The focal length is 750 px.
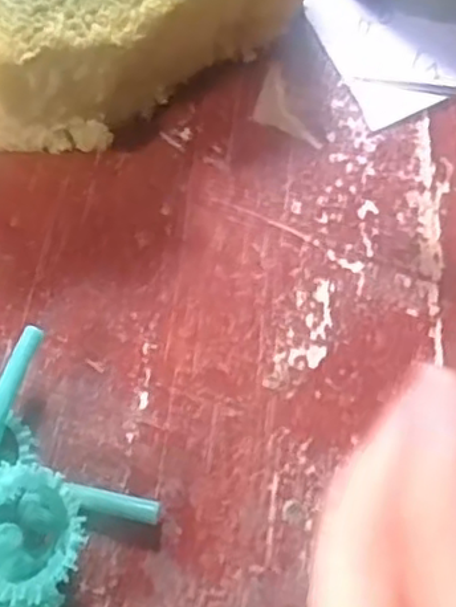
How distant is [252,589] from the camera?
160mm

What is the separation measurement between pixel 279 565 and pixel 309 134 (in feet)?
0.316

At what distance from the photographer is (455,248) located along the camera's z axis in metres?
0.186

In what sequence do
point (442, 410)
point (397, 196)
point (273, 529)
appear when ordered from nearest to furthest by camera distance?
point (442, 410) < point (273, 529) < point (397, 196)

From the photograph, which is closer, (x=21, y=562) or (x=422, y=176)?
(x=21, y=562)

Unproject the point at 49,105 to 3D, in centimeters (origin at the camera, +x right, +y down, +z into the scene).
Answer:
(-3.9, -4.3, 15.7)

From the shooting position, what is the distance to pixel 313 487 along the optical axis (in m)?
0.167

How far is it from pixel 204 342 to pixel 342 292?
34mm

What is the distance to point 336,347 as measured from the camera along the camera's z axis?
0.175 m

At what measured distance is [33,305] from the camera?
6.59 inches

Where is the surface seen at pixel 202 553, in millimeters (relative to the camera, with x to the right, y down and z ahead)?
(-6, 48, 160)

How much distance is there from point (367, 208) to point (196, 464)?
0.071 m

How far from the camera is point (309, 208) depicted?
0.601 ft

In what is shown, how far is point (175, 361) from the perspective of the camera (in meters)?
0.169

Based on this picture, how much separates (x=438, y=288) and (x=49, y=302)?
0.288 feet

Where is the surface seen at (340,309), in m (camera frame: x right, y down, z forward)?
(0.024, 0.000, 0.178)

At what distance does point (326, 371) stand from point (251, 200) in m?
0.042

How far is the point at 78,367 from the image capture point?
6.52 inches

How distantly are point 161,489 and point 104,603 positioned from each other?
0.023 m

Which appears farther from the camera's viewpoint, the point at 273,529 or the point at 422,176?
the point at 422,176

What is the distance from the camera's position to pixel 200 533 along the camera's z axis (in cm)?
16.1

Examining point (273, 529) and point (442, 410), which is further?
point (273, 529)

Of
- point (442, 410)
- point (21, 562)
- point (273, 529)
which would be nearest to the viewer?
point (442, 410)
